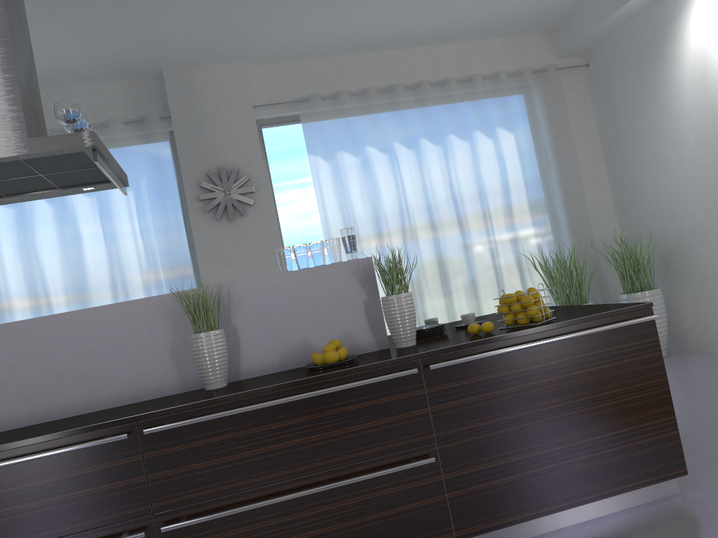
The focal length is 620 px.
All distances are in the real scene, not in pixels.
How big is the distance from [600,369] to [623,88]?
4.45 m

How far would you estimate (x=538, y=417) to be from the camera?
2.58m

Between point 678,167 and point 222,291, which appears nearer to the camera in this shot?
point 222,291

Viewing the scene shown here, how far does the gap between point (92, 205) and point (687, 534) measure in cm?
505

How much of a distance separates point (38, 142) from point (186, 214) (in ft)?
10.1

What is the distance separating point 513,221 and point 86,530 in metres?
5.07

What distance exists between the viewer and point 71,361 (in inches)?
106

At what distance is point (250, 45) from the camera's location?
218 inches

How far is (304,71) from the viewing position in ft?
20.0

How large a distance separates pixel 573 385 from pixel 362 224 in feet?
11.9

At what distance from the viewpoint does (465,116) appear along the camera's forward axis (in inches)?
249

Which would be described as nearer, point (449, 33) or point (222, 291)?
point (222, 291)

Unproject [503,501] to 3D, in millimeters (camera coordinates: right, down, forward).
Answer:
(585, 946, 2524)

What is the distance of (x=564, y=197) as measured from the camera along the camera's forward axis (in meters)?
6.52

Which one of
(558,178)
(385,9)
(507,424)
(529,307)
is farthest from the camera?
(558,178)

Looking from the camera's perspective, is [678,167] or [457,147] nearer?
[678,167]

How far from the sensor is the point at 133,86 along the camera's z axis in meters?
5.77

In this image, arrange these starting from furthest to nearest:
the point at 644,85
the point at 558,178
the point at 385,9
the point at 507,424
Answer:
the point at 558,178
the point at 644,85
the point at 385,9
the point at 507,424

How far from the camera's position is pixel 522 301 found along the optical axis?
9.08ft

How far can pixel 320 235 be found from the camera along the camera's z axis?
6.14 meters

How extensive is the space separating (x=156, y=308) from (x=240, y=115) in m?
3.44

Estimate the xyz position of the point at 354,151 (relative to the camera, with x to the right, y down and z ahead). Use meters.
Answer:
(-0.04, -1.14, 6.03)

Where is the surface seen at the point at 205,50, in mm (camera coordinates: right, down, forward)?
(-1347, -1926, 5465)
